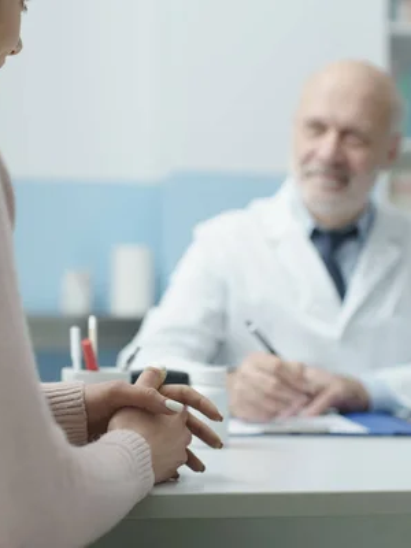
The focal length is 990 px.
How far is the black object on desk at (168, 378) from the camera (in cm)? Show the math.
Edges: (130, 377), (190, 378)
True span ≈ 8.7 cm
Span in pixels = √((190 - 130)² + (378 - 377)²) = 60 px
Depth = focal length · true span / span in pixels = 990 · 8.7 / 60 = 143.6 cm
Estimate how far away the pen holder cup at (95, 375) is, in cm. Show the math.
Edges: (61, 375), (130, 375)
True span ≈ 9.7 cm
Span in pixels = 130 - 61 = 69 px
Depth = focal length · true span / span in pixels = 990 · 9.7 / 69 = 139.2 cm
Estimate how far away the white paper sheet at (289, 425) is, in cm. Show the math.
Edges: (228, 427), (365, 426)
True span ≈ 22.1 cm
Span in pixels = √((365 - 228)² + (427 - 426)²) = 137 px
Depth = focal length · true span / span in pixels = 990 · 22.1 / 137 = 159.7 cm
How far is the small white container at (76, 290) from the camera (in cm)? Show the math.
Edges: (76, 269), (76, 316)
True span ≈ 16.2 cm
Span in pixels = 316 - 269 = 47 px
Depth = focal length · true span / span in pixels = 990 · 16.2 / 47 = 341.2 cm
